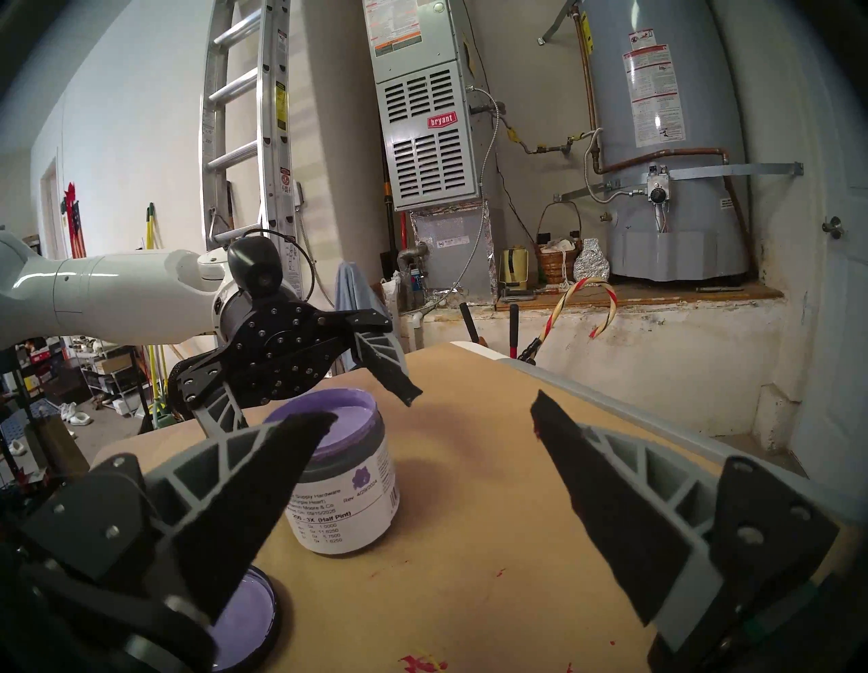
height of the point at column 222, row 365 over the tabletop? It's 11 centimetres up.
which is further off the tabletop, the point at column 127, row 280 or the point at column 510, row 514 It's the point at column 127, row 280.
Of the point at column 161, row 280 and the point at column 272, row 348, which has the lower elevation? The point at column 272, row 348 is lower.
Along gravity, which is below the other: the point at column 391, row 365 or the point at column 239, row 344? It's the point at column 391, row 365.
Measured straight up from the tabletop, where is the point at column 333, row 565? It's 0 centimetres up.
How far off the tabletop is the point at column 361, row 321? Its height is 11 centimetres.
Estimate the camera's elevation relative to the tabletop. It's 18 centimetres up.
